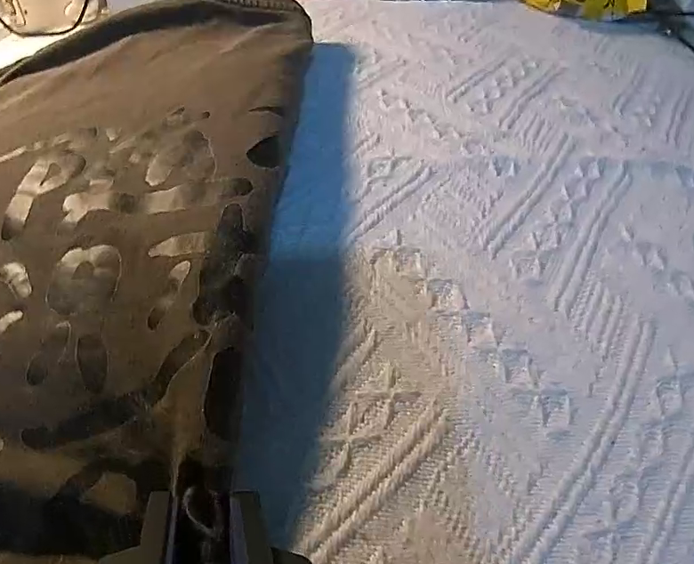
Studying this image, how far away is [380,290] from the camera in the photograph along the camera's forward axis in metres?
0.170

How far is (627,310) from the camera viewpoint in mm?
162

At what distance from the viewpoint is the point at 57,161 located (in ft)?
0.607

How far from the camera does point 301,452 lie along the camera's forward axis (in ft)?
0.433

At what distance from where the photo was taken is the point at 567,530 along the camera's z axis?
116 millimetres

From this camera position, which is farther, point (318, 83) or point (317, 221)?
point (318, 83)

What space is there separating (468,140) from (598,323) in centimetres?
10.2

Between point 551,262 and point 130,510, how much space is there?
14.8 centimetres

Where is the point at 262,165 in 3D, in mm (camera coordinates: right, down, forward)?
(-27, -39, 178)

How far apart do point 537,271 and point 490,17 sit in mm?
249

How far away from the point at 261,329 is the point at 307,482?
50mm

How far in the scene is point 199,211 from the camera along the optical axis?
159mm

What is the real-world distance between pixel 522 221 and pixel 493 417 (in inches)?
3.22

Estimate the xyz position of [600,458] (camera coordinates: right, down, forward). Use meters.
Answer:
(0.069, 0.042, 0.129)

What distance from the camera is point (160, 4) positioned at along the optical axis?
27.4 centimetres

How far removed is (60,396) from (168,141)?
0.107 m

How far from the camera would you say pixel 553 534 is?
0.380ft

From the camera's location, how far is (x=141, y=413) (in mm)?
120

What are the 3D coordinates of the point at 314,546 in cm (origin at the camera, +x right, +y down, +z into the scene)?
(-0.5, 6.0, 11.5)

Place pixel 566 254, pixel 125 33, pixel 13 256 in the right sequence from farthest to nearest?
pixel 125 33 → pixel 566 254 → pixel 13 256

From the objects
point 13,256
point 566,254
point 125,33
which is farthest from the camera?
point 125,33

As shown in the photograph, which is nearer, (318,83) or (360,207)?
(360,207)
